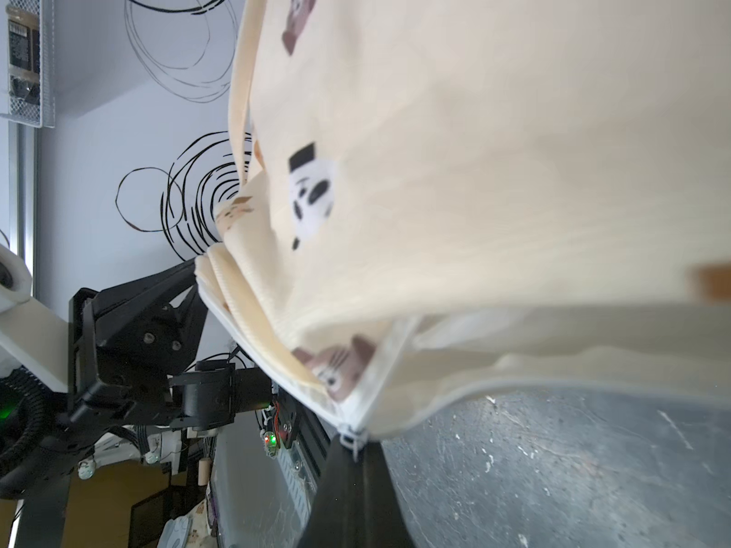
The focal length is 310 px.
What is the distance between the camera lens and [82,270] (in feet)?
1.940

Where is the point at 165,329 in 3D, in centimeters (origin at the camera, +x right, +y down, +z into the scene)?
(-14.1, 3.6, 21.0)

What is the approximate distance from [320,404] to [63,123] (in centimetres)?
70.4

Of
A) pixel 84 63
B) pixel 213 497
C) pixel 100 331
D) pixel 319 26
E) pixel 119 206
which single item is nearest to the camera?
pixel 319 26

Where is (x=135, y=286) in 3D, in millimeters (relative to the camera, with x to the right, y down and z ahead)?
(-155, 8, 200)

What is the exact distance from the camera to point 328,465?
0.256ft

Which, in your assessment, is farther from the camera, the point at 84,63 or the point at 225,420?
the point at 84,63

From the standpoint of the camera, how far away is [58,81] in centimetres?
48.0

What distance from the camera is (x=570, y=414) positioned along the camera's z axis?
0.178 meters

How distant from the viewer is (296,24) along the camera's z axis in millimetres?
149

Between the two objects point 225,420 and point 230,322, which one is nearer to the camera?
point 230,322

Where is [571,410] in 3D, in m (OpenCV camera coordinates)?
(0.116, 0.072, 0.178)

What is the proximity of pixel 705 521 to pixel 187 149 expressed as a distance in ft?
2.515

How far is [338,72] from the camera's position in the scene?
0.370 feet

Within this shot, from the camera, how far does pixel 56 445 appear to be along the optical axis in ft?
0.615

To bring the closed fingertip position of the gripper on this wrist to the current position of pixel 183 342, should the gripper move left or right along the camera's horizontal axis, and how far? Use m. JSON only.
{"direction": "left", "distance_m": 0.131}

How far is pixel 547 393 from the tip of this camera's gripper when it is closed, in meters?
0.147

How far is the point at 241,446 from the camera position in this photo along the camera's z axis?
686 millimetres

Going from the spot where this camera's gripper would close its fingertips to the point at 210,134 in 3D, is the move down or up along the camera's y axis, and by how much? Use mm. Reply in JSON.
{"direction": "up", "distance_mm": 316}

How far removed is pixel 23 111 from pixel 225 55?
328 mm

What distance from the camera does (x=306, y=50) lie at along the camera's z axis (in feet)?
0.455

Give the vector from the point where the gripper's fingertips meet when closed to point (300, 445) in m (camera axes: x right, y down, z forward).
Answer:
(-0.093, 0.183, 0.349)

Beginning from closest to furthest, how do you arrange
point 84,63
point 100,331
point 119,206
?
point 100,331, point 84,63, point 119,206

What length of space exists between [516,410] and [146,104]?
2.348 ft

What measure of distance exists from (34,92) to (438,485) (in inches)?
25.50

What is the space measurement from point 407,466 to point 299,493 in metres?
0.247
